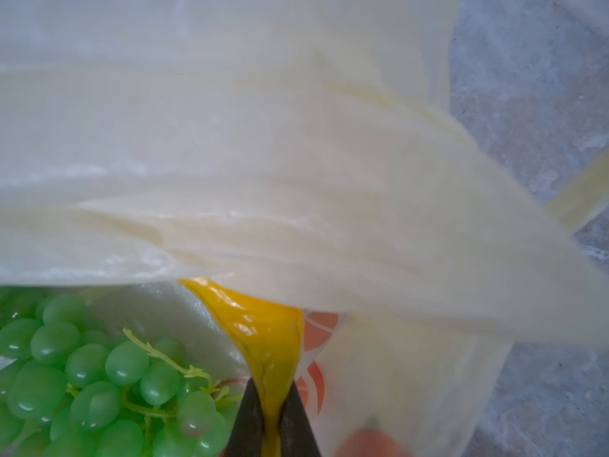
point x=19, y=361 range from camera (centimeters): 10.9
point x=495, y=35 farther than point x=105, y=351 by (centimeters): 12.1
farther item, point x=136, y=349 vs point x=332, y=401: point x=332, y=401
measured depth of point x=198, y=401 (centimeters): 11.7
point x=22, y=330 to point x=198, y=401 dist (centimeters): 10.0
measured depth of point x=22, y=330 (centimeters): 11.4
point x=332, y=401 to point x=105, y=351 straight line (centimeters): 14.0
